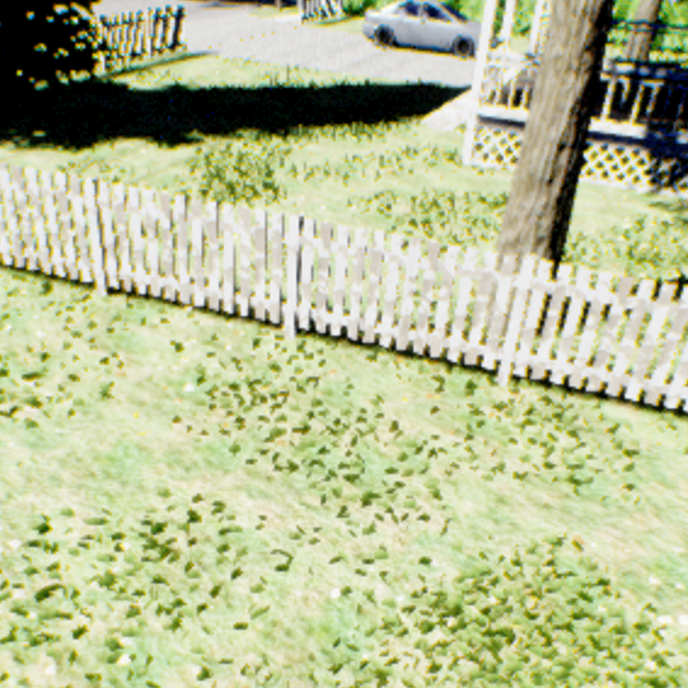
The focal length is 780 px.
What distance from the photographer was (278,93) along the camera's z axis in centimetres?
2306

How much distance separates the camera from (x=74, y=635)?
486cm

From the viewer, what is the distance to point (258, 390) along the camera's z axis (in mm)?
8169

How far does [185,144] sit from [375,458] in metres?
11.8

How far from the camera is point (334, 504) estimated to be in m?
6.48

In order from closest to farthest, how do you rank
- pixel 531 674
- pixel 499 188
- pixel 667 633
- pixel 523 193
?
pixel 531 674 → pixel 667 633 → pixel 523 193 → pixel 499 188

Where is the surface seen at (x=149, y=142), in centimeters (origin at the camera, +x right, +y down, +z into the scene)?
(-401, -391, 1711)

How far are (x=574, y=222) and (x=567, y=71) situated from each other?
233 inches

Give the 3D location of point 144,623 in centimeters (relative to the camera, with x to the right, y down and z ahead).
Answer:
(-138, 192, 503)

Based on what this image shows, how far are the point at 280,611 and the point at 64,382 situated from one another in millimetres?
3925

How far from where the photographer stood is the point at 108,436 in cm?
716

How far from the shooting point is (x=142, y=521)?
6.00 m

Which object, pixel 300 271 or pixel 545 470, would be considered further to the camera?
pixel 300 271

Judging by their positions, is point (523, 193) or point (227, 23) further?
point (227, 23)

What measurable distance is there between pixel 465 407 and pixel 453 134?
13070mm

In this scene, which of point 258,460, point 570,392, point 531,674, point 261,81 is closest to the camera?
point 531,674

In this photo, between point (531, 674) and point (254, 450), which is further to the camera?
point (254, 450)

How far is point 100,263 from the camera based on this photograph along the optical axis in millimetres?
9803

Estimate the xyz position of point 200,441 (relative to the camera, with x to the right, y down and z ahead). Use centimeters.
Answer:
(-134, 93, 717)

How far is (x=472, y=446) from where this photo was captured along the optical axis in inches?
295

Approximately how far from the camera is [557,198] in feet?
30.2

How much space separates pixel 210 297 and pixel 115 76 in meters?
16.2

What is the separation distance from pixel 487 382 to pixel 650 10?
28966 millimetres
